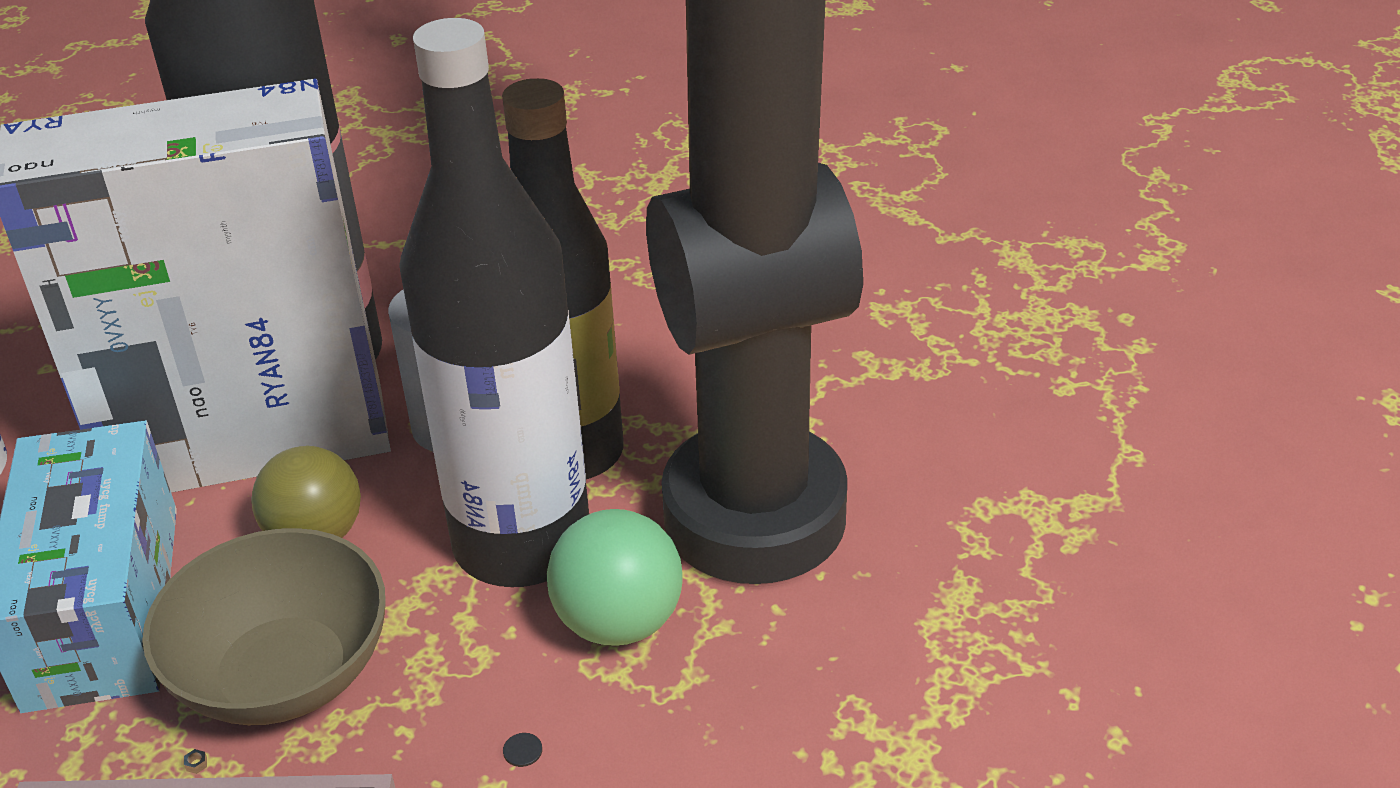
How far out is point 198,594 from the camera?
80.8 cm

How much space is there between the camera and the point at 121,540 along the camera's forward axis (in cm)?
78.2

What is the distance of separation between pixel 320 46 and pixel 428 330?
0.711 ft

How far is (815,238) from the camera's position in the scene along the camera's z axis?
728 millimetres

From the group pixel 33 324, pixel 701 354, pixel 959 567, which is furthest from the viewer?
pixel 33 324

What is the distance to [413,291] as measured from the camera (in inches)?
28.85

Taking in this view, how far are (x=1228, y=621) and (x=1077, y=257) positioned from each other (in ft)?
1.041

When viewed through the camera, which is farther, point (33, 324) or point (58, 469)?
point (33, 324)

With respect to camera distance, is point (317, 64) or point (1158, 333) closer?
point (317, 64)

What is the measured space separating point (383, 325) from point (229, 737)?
32.3cm

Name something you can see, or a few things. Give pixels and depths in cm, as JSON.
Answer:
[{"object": "bowl", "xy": [266, 625], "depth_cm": 82.1}]

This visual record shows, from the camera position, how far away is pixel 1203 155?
1141 mm

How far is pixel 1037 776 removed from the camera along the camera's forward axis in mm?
742

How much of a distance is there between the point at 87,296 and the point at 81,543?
127 mm

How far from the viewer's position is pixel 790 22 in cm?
64.5

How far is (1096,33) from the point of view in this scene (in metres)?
1.282

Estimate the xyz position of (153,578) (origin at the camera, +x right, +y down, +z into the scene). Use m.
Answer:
(-0.279, 0.094, 0.816)

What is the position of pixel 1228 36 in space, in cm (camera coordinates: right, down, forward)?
(42.0, -28.4, 127.2)
